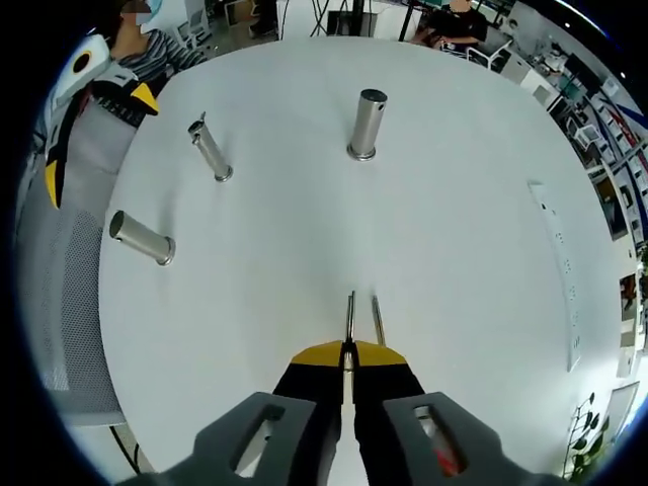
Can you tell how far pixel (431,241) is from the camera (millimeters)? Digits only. 161
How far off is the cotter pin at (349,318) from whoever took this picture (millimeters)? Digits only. 138
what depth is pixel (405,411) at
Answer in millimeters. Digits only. 48
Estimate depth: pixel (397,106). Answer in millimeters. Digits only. 213
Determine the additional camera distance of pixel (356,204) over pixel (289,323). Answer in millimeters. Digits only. 30
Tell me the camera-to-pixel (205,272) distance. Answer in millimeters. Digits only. 141
